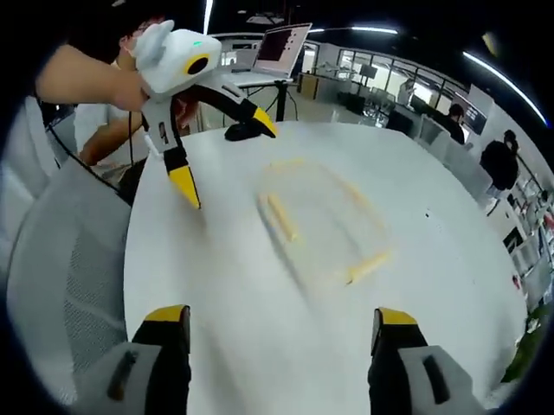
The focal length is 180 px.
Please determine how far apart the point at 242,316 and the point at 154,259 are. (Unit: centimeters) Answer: ~14.7 cm
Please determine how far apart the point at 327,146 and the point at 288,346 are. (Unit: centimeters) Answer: ~47.2 cm
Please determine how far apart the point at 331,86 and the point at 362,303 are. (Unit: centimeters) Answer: ~502.0 cm
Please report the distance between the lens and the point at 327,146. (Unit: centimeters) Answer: ~46.3 cm
